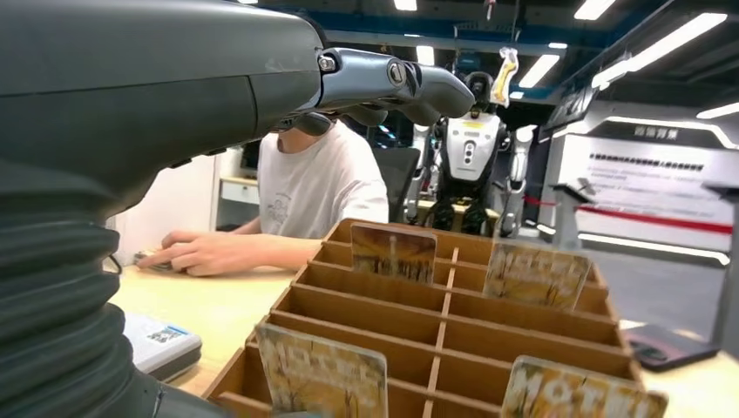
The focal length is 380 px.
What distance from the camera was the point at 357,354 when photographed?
0.432 ft
